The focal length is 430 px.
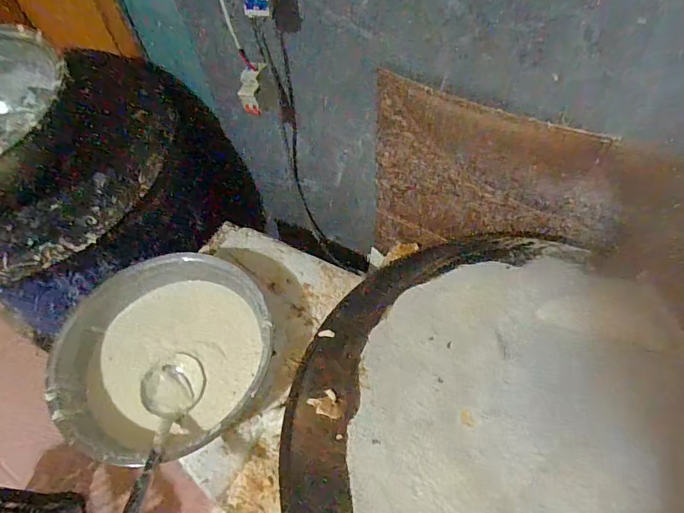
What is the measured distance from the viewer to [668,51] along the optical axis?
0.456m

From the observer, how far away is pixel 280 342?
868 millimetres

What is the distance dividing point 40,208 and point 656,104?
0.932 m

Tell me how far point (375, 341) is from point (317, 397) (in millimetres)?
97

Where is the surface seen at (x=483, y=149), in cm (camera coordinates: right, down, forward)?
(21.2, -16.0, 65.5)

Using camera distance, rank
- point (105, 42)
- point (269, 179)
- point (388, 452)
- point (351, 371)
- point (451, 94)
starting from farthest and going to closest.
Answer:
point (269, 179) > point (105, 42) > point (451, 94) > point (351, 371) > point (388, 452)

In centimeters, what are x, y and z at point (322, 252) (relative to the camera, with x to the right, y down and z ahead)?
(-5.2, -1.0, 114.1)

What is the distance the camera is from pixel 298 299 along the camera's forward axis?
2.966ft

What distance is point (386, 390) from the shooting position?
1.636ft

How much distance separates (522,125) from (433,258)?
21.6 centimetres

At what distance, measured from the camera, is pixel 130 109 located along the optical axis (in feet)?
2.826

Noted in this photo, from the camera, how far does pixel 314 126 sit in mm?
885

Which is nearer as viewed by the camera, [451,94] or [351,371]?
[351,371]

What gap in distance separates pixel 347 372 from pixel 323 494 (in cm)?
13.1

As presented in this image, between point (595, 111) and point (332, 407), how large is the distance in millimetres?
478

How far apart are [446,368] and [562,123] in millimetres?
349

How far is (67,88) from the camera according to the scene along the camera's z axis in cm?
74.3

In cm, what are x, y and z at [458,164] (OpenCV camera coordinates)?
(19.0, -14.9, 71.0)

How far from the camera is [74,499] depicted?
1.240 meters

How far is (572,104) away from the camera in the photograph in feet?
1.782

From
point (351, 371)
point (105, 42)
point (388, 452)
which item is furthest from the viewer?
point (105, 42)

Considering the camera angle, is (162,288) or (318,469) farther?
(162,288)

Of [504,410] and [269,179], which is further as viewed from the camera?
[269,179]
